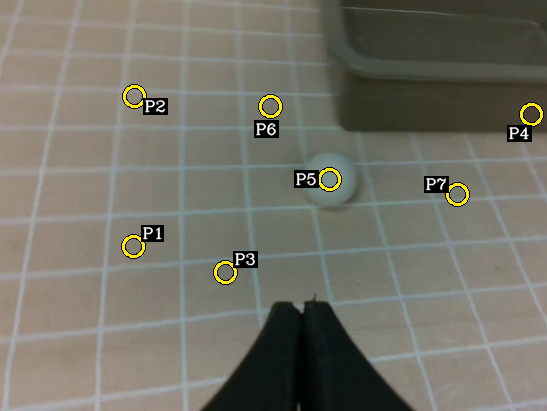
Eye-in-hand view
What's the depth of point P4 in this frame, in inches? about 16.0 inches
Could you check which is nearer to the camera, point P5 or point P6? point P5
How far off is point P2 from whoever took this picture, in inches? about 16.5 inches
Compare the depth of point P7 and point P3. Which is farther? point P7
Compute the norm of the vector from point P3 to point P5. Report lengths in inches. about 3.7 inches
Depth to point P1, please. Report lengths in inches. about 13.5 inches
